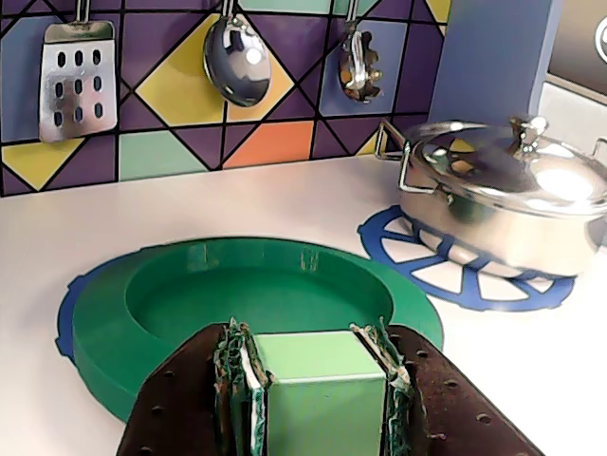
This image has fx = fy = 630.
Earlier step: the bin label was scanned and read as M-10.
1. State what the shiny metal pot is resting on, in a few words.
A blue trivet-like stand
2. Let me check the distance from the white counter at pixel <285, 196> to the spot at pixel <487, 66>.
about 5.4 in
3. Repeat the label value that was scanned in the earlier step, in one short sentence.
The scanned label value was M-10.
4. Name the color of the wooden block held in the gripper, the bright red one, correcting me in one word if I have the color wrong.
Green
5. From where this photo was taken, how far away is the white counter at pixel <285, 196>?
about 11.9 in
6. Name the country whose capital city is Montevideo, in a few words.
Uruguay
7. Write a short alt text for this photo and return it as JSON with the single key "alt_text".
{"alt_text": "A robot gripper holding a block in a toy-like kitchen with a round dish, a lidded metal pot and hanging utensils"}
